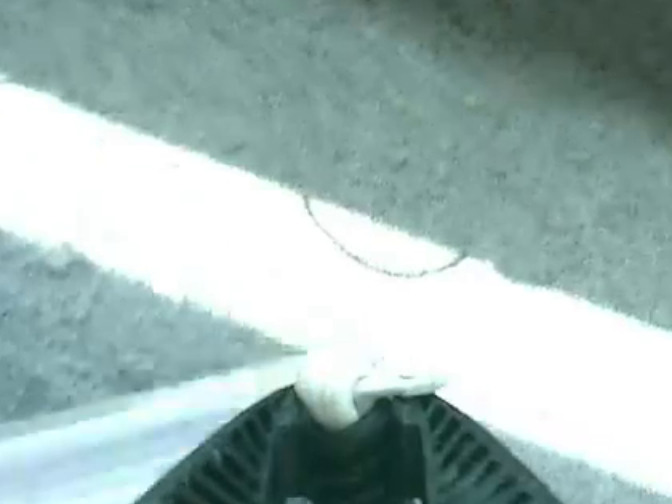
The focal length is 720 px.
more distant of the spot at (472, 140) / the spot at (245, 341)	the spot at (472, 140)
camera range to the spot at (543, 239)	13 inches
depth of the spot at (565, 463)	11 inches
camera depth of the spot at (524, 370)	12 inches
